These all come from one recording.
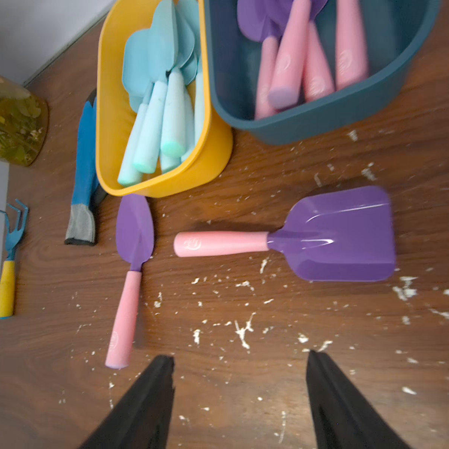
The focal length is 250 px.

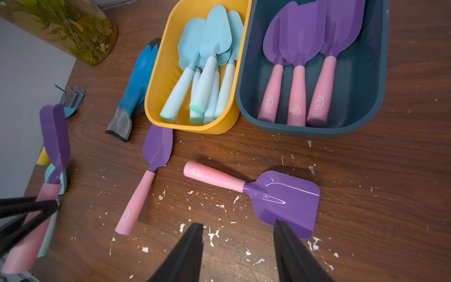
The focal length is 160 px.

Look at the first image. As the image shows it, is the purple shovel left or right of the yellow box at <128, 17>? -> Right
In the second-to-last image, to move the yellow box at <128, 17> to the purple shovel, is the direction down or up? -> Down
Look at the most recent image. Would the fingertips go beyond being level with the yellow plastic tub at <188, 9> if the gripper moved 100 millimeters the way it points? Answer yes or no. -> No
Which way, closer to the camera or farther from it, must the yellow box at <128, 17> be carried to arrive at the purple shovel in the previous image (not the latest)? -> Closer
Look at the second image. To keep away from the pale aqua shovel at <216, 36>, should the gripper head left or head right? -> Right
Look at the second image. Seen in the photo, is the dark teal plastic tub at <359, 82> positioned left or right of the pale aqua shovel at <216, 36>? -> Right
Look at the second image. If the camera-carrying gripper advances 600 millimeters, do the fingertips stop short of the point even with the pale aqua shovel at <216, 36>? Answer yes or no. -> No
